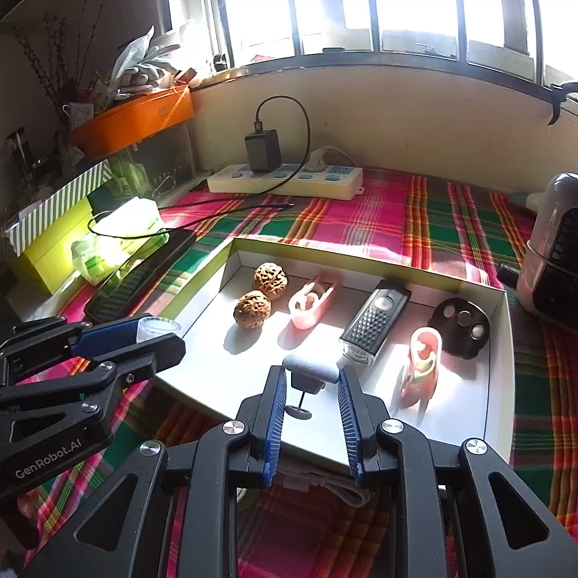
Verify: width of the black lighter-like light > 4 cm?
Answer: No.
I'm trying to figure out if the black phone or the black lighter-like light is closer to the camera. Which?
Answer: The black lighter-like light.
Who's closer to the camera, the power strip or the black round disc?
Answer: The black round disc.
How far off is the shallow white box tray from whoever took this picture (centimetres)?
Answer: Around 15.4 cm.
